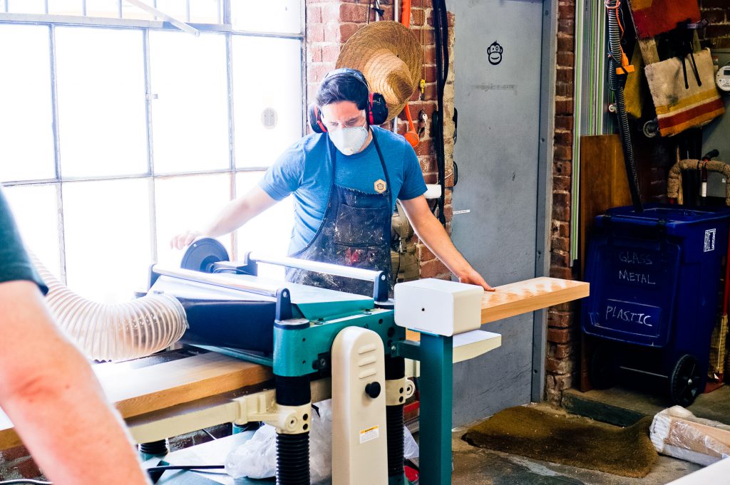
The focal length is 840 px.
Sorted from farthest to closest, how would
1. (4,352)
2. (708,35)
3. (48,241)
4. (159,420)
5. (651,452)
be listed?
(708,35) > (651,452) > (48,241) > (159,420) > (4,352)

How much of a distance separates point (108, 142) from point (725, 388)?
3.39 meters

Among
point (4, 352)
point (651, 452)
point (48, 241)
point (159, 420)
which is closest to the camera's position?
point (4, 352)

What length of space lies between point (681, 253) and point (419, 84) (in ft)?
4.99

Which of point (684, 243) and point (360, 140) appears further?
point (684, 243)

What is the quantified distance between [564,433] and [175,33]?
2558 mm

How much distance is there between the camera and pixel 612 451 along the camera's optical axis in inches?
148

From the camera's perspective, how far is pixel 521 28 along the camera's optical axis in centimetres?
404

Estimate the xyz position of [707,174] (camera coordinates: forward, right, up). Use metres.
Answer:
(4.49, 1.84, 0.37)

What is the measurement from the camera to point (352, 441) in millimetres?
1709

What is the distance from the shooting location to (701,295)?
409cm

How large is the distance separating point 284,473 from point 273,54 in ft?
6.44

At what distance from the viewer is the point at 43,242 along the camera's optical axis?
2.71 metres

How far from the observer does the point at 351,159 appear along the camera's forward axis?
284 cm

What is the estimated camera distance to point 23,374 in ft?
2.12

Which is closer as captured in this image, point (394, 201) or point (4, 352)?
point (4, 352)

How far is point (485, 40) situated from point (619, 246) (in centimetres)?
121

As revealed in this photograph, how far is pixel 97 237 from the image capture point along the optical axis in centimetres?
280

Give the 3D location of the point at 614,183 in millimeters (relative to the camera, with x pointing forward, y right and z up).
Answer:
(4383, 1311, 310)

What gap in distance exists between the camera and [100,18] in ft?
8.79

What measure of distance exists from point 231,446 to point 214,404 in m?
0.46

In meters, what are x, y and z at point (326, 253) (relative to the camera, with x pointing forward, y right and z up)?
(2.84, -0.13, -0.04)
